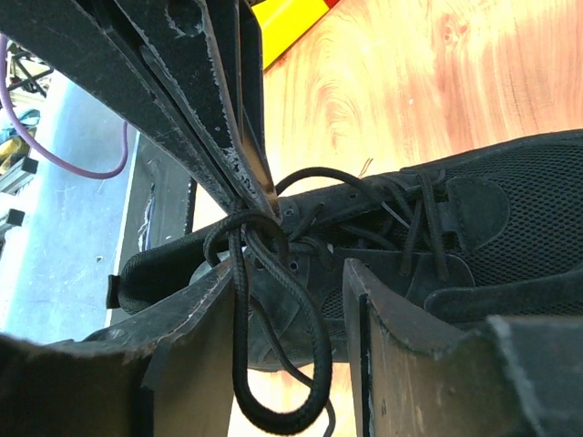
Input: Which is nearest the camera out of the spot at pixel column 87, row 278 and the spot at pixel column 25, row 86?
Output: the spot at pixel column 87, row 278
Input: The spot at pixel column 76, row 202: how much farther than the spot at pixel column 509, row 242? Write numbers in words.
Output: four hundred sixty-eight millimetres
Input: Which of the spot at pixel column 314, row 200 and the spot at pixel column 31, row 167 is at the front, depth-wise?
Output: the spot at pixel column 314, row 200
Input: Give the depth of the spot at pixel column 324, row 220 relative to the camera. Write numbers in words.
Output: one hundred seventy millimetres
